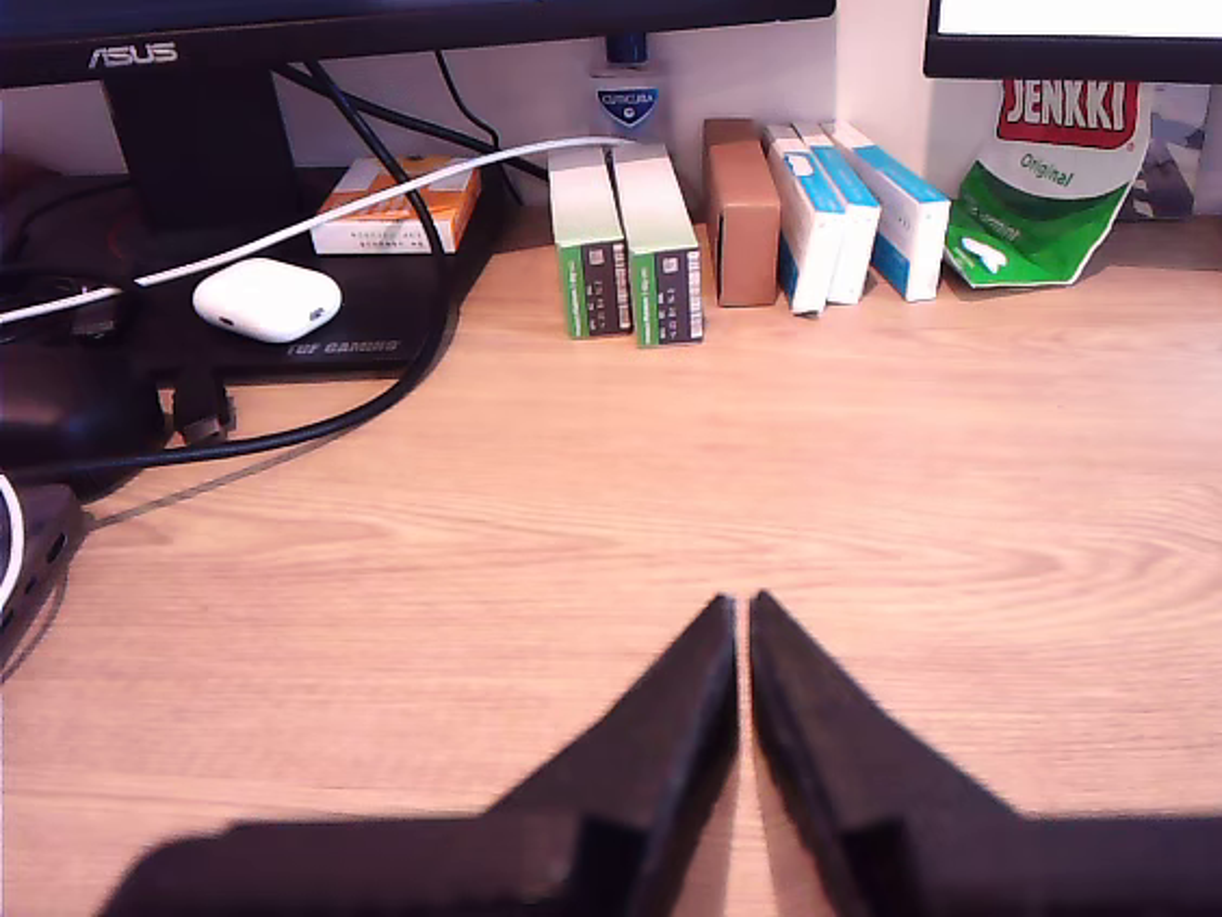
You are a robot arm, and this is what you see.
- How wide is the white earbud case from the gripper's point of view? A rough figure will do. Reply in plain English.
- Around 59 millimeters across.
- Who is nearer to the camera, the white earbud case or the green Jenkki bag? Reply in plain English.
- I'd say the white earbud case.
